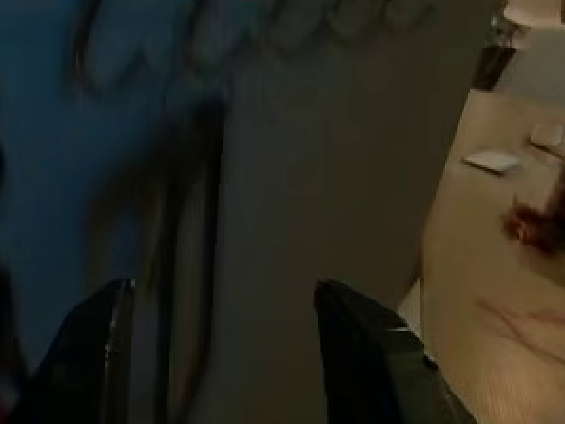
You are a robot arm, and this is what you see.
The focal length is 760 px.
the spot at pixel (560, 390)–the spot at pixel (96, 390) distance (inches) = 22.4
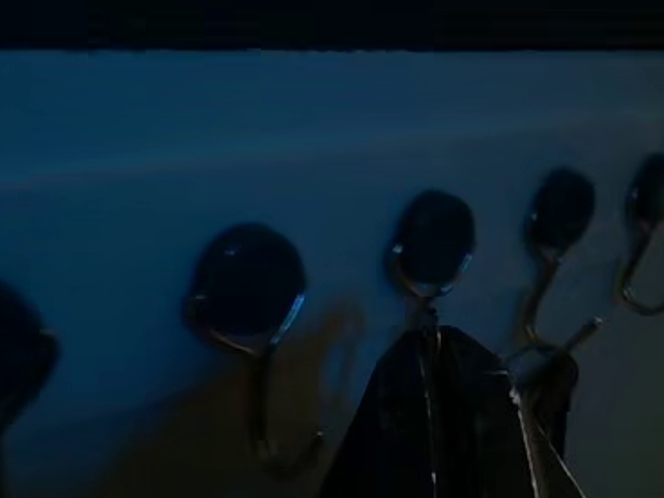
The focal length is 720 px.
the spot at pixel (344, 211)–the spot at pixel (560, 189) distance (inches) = 2.4
